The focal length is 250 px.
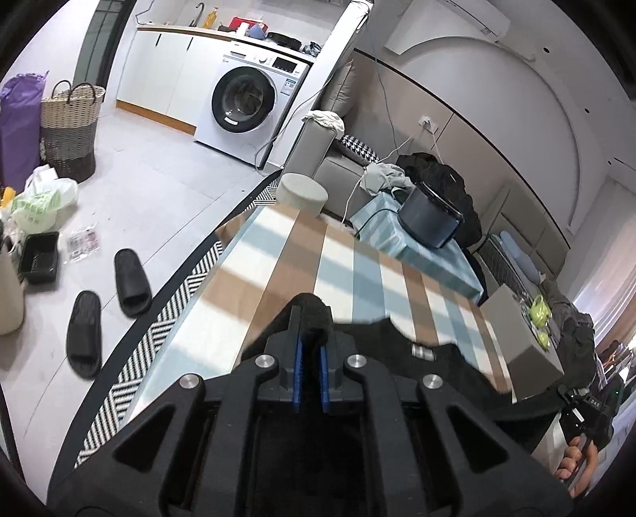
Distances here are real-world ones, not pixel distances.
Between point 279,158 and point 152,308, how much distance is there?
152.8cm

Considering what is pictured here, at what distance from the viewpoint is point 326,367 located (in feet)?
0.254

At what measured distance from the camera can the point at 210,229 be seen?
1.144m

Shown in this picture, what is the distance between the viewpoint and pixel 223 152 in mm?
1855

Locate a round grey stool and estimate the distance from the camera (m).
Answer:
(302, 193), 1.440 m

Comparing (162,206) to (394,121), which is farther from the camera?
(394,121)

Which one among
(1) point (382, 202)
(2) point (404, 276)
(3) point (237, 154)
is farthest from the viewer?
(3) point (237, 154)

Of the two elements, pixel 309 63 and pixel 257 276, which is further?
pixel 309 63

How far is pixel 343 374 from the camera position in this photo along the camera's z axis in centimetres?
7.4

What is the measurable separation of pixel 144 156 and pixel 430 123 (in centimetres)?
241.0

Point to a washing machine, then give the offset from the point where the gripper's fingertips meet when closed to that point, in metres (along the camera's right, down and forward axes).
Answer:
[246,103], offset (-0.498, -1.152, 1.472)

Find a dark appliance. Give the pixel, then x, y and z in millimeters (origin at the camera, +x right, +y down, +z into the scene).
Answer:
(431, 216), at (543, -138, 994)

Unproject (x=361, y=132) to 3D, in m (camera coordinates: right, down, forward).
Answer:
(0.459, -1.055, 2.015)

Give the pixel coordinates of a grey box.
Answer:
(524, 338)

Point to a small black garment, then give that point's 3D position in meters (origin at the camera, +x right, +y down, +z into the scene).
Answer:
[397,338], at (0.139, 0.145, 0.354)

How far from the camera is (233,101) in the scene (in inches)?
62.96

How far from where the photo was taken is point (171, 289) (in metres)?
0.785

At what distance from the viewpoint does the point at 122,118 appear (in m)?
1.588

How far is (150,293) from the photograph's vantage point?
702 mm

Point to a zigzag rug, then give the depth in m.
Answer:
[167,318], 0.697 m

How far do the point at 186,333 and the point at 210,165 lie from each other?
1.665m

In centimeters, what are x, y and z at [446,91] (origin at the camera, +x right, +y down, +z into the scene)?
(129.9, -149.2, 169.2)

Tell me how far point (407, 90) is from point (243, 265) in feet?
7.464
